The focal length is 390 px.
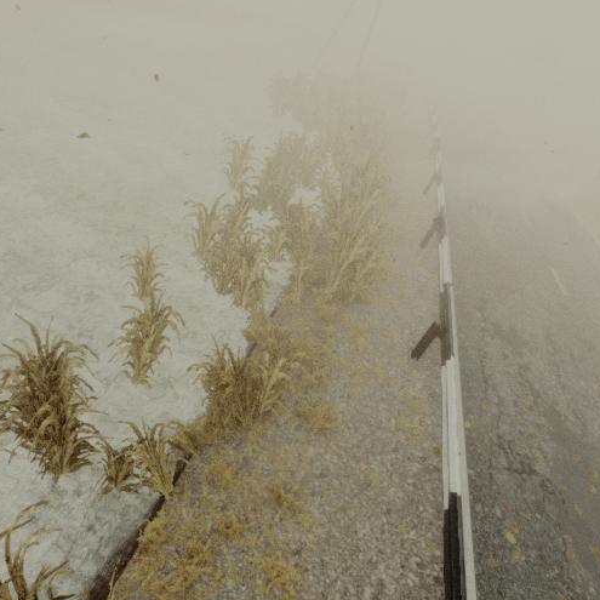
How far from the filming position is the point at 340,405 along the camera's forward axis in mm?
6546

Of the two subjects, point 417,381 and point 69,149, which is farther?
point 69,149

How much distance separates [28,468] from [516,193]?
21.3 m

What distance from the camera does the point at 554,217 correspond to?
18.0 metres

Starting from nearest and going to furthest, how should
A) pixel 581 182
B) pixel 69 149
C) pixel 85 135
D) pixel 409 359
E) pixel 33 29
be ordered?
pixel 85 135 → pixel 409 359 → pixel 69 149 → pixel 33 29 → pixel 581 182

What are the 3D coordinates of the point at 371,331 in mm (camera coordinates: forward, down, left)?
(8234, 639, -1478)

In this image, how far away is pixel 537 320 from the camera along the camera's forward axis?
10.2m

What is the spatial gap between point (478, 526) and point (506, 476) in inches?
43.6

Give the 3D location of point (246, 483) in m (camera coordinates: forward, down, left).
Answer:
(5.14, 2.36, 0.70)

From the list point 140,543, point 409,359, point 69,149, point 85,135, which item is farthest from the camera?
point 69,149

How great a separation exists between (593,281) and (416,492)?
458 inches

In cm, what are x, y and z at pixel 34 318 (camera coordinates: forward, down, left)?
(647, 30, 456)

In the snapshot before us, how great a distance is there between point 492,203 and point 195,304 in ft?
46.9

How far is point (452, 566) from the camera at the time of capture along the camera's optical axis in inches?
170

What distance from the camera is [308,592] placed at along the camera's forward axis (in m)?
4.49

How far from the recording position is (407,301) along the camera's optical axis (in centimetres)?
953

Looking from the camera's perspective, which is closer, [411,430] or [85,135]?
[85,135]

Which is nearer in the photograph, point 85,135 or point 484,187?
point 85,135

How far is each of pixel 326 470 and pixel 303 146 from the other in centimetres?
1097

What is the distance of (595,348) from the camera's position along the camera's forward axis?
1001 centimetres

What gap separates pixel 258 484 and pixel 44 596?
2474mm

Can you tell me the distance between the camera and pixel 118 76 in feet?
56.3
